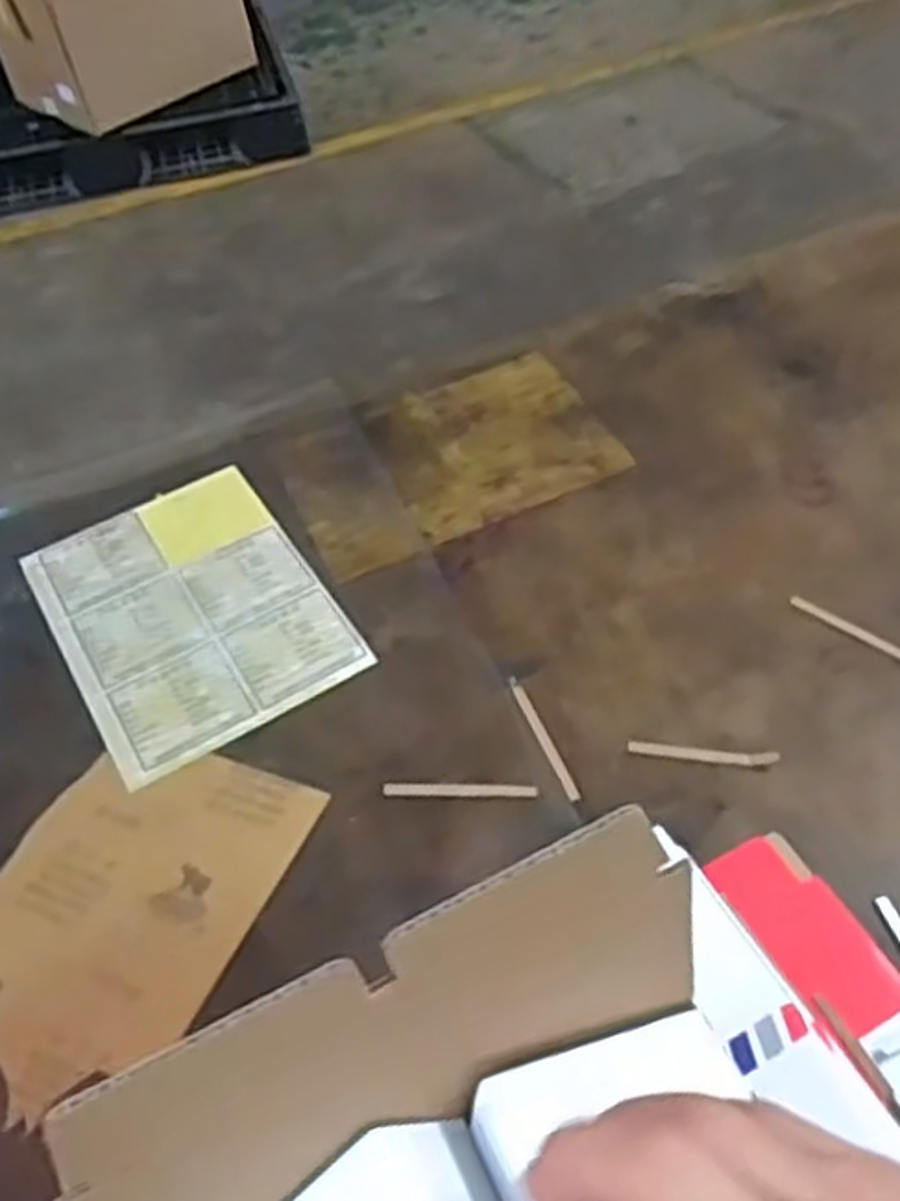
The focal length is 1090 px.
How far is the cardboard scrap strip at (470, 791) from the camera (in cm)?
68.3
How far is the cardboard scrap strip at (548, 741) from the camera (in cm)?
70.9
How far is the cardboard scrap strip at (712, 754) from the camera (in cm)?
69.2
